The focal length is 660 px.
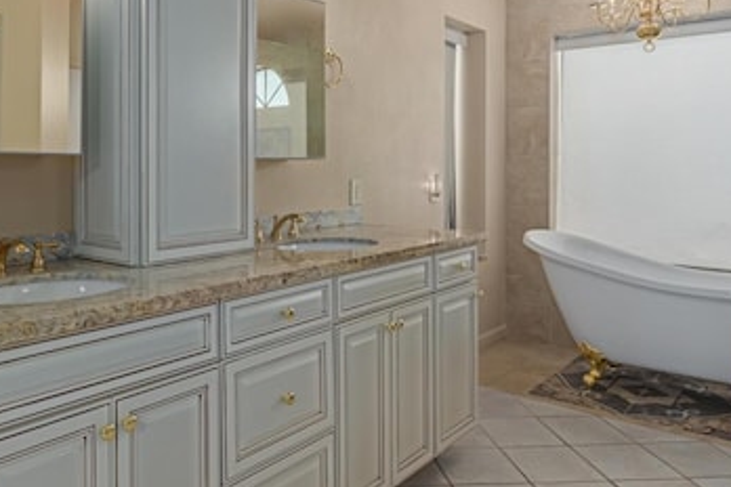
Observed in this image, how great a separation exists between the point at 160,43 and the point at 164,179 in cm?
40

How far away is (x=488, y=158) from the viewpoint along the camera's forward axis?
14.4 ft

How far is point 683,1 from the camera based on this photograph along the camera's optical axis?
3.66m

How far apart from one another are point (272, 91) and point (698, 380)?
2837mm

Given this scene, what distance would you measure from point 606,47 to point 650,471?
8.46 ft

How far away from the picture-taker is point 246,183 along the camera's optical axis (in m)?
2.18

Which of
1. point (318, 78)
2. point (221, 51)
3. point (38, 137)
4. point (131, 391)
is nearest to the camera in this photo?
point (131, 391)

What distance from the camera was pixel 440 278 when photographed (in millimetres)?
2575

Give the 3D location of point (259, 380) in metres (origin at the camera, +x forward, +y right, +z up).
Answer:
(1.78, -0.29, -0.36)

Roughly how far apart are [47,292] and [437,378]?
1.46m

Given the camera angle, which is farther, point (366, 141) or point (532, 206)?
point (532, 206)

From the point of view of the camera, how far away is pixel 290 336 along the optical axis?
6.14 ft

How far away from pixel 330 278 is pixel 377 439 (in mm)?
613

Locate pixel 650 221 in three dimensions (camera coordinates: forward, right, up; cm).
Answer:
(428, 170, 16)

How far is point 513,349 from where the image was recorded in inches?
177

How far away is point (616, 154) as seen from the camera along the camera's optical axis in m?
4.34

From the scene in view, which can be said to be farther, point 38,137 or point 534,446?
point 534,446

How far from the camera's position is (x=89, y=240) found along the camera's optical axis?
193 cm

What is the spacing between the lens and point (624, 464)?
115 inches

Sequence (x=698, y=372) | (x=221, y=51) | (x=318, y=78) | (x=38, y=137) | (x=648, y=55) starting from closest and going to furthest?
(x=38, y=137) → (x=221, y=51) → (x=318, y=78) → (x=698, y=372) → (x=648, y=55)

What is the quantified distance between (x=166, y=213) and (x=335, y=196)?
4.22 feet

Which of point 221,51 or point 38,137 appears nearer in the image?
point 38,137

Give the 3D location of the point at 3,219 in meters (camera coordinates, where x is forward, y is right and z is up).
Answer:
(1.77, -1.03, 0.07)
